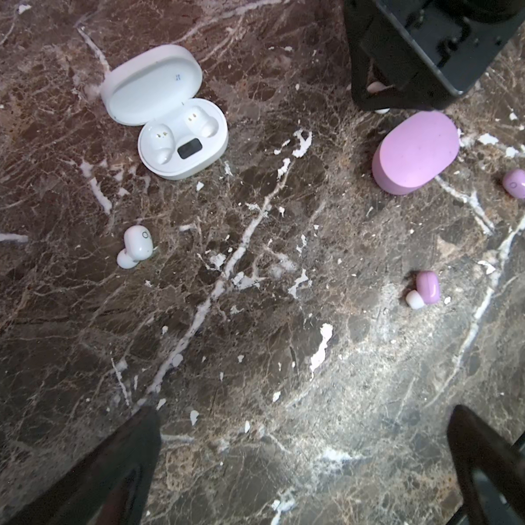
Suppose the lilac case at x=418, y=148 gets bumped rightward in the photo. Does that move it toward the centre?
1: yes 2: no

2

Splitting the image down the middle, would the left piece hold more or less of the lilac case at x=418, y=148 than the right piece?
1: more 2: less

2

